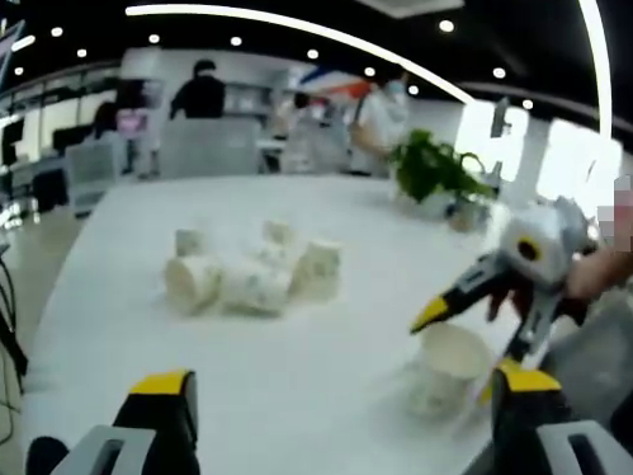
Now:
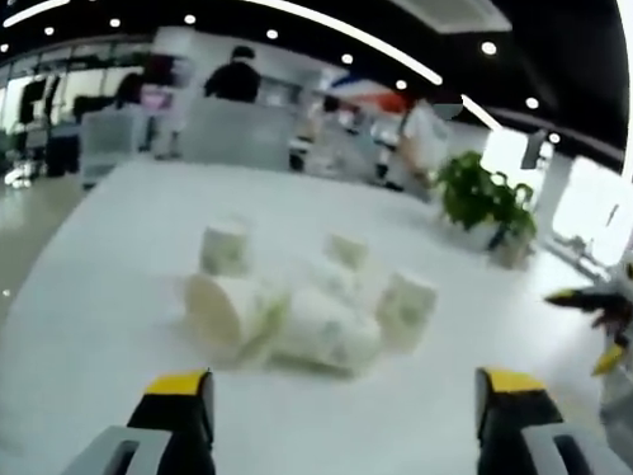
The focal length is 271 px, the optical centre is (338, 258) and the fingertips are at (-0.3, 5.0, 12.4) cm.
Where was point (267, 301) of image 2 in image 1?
[215, 269]
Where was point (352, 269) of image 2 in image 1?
[280, 244]
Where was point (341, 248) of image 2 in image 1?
[271, 229]
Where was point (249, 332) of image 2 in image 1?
[203, 291]
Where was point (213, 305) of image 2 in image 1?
[181, 276]
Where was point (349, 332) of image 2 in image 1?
[265, 282]
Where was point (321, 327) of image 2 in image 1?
[246, 281]
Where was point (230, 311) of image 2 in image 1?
[190, 279]
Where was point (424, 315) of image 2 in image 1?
[333, 268]
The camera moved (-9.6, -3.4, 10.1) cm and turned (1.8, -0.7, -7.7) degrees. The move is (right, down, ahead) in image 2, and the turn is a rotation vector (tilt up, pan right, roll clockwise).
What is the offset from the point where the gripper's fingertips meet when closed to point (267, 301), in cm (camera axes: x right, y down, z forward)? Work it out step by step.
Same point in image 1: (215, 269)
Lens distortion: too large to triangulate
Estimated depth ≈ 22.0 cm
Right of the camera ≈ -5.9 cm
Down from the camera ≈ 3.7 cm
Offset = (right, down, depth) - fingertips = (-5.9, 3.7, 22.0) - (-0.3, 5.0, 12.4) = (-5.6, -1.3, 9.6) cm
Would closing now pinch that exact spot? no
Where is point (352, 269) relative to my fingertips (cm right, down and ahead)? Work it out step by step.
Same point in image 1: (280, 244)
Lens distortion: small
Without the rotation = (280, 244) rotated by (-1.8, 0.7, 7.7) degrees = (285, 245)
Shift in x = 285 - 352 = -67 px
Pixels from centre = 285 - 338 = -53 px
Depth = (focal length * move right - pixels from centre * move ahead) / shift = (271 * (-9.6) - (-53) * 10.1) / (-67) = (-2601.6 - (-535.3)) / (-67) = -2066.3 / (-67) = 30.8 cm
Right of the camera = (x - centre x) * depth / focal length = (352 - 338) * 30.8 / 271 = 1.6 cm
Down from the camera = (y - centre y) * depth / focal length = (269 - 258) * 30.8 / 271 = 1.3 cm
Offset = (right, down, depth) - fingertips = (1.6, 1.3, 30.8) - (-0.3, 5.0, 12.4) = (1.9, -3.7, 18.4) cm
Would closing now pinch that exact spot? no
